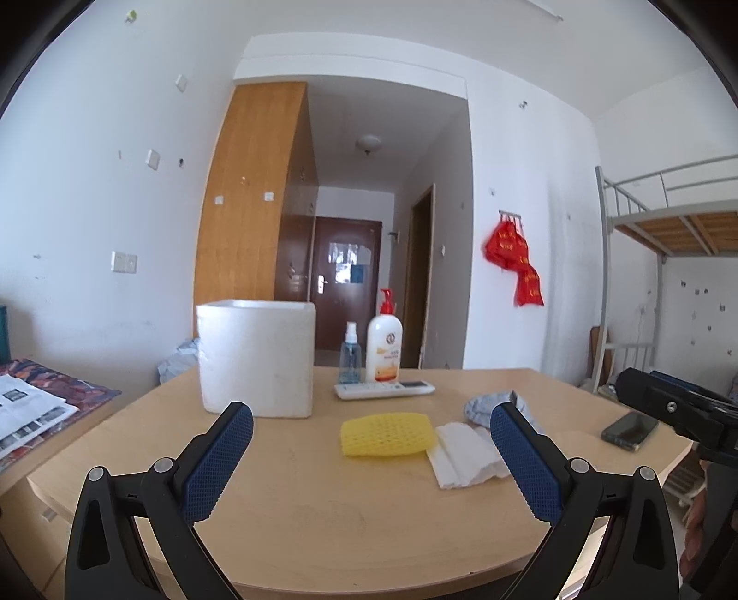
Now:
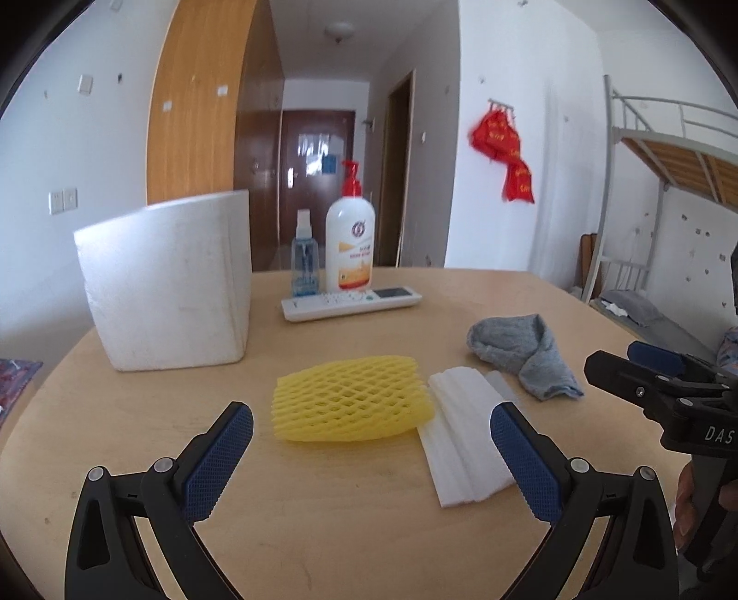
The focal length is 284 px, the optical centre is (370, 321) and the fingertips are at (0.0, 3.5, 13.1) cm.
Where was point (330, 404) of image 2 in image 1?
[375, 436]
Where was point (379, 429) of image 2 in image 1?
[402, 449]
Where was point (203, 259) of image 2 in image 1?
[297, 346]
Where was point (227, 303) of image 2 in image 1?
[308, 377]
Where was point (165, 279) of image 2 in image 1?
[269, 355]
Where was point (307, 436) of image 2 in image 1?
[359, 452]
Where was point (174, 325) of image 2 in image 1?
[268, 386]
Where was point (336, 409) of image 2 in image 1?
[379, 438]
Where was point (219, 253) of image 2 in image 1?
[308, 344]
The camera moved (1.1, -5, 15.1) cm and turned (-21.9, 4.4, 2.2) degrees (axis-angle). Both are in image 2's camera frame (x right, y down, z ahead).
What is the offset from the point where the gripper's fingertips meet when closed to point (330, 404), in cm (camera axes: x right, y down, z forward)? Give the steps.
Same point in image 1: (375, 436)
Lens distortion: too large to triangulate
Depth ≈ 17.8 cm
Right of the camera ≈ -2.6 cm
Down from the camera ≈ 5.4 cm
Offset = (right, down, depth) − fingertips = (-2.6, 5.4, 17.8) − (0.0, 3.5, 13.1) = (-2.6, 1.9, 4.7) cm
Between the fingers? no
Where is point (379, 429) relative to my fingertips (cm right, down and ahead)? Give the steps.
Same point in image 1: (402, 449)
Lens distortion: too large to triangulate
Depth ≈ 17.3 cm
Right of the camera ≈ 0.5 cm
Down from the camera ≈ 6.9 cm
Offset = (right, down, depth) − fingertips = (0.5, 6.9, 17.3) − (0.0, 3.5, 13.1) = (0.5, 3.4, 4.2) cm
Between the fingers? no
